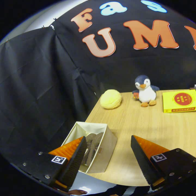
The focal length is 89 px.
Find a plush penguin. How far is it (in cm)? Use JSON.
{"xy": [145, 91], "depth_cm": 54.0}
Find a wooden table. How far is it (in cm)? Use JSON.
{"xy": [169, 130], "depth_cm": 36.5}
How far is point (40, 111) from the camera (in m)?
0.64
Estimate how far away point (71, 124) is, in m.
0.94
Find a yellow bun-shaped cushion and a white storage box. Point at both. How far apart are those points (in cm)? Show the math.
Yellow bun-shaped cushion: pixel (110, 99), depth ≈ 63.6 cm
White storage box: pixel (104, 141), depth ≈ 32.8 cm
Offset across the image ≈ 21.0 cm
Depth offset = 63.6 - 32.8 = 30.8 cm
Total distance = √(offset across the image² + depth offset²) = √(21.0² + 30.8²) = 37.3 cm
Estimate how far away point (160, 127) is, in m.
0.41
